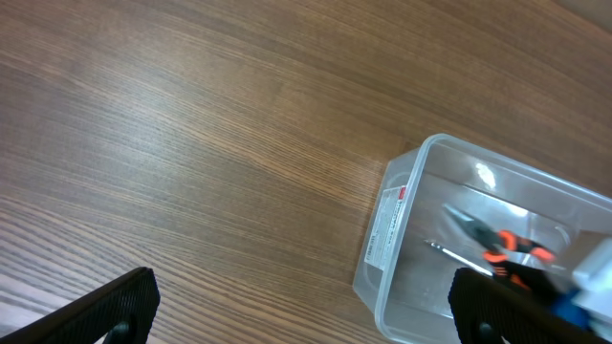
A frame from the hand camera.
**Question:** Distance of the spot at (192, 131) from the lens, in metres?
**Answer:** 0.335 m

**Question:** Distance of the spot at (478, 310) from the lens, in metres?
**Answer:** 0.081 m

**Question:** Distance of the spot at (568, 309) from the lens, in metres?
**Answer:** 0.201 m

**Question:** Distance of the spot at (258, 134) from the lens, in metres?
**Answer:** 0.348 m

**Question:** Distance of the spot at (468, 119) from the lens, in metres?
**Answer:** 0.398 m

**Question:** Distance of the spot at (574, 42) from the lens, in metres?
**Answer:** 0.440 m

